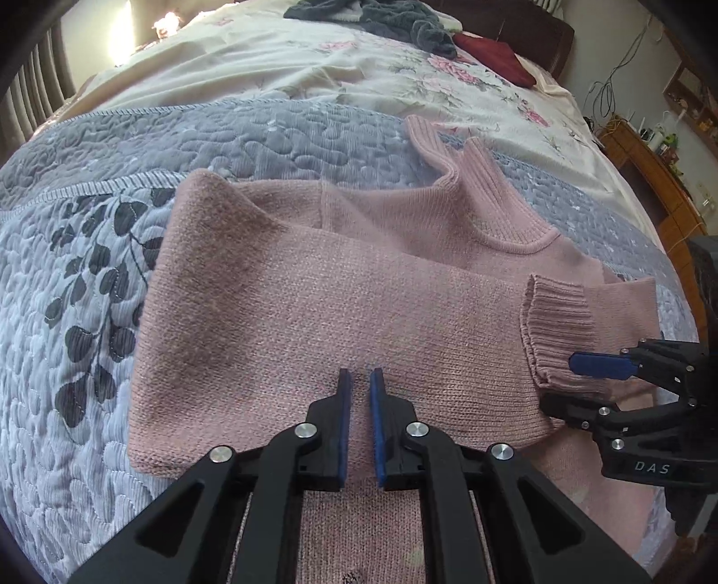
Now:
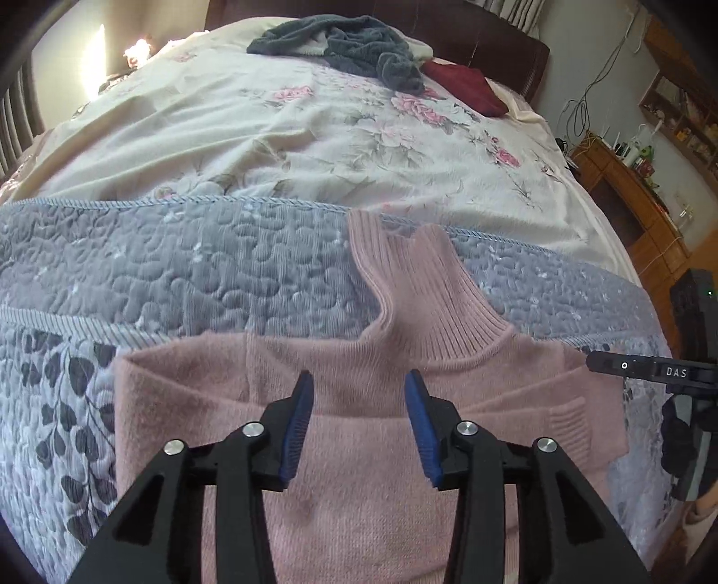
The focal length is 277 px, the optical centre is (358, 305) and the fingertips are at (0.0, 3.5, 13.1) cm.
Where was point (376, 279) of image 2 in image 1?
[439, 155]
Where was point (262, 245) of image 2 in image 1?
[332, 129]
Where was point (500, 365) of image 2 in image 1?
[549, 259]
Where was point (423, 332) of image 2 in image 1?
[480, 213]
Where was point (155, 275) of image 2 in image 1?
[229, 138]
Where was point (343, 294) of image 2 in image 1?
[406, 175]
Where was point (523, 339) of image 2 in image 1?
[567, 242]
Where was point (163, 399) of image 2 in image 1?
[232, 206]
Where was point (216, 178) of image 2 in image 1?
[281, 88]
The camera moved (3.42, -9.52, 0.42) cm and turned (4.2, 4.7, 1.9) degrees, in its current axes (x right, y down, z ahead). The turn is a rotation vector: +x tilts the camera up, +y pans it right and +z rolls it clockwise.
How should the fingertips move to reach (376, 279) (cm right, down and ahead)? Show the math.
Match in image 1: (439, 155)
Lens distortion: too large to triangulate
Estimated depth ≈ 21.6 cm
Right of the camera = (x - centre x) × depth / focal length = (376 - 358) × 21.6 / 277 = 1.4 cm
Down from the camera = (y - centre y) × depth / focal length = (279 - 305) × 21.6 / 277 = -2.0 cm
From the fingertips = (right, down, depth) - fingertips = (1.4, -2.0, 21.6) - (0.0, 3.5, 13.1) = (1.4, -5.5, 8.5) cm
Between the fingers? no
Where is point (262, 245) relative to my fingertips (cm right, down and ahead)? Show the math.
Match in image 1: (332, 129)
Lens distortion: too large to triangulate
Estimated depth ≈ 22.4 cm
Right of the camera ≈ -8.3 cm
Down from the camera ≈ -5.2 cm
From the fingertips = (right, down, depth) - fingertips = (-8.3, -5.2, 22.4) - (0.0, 3.5, 13.1) = (-8.3, -8.7, 9.3) cm
Between the fingers? no
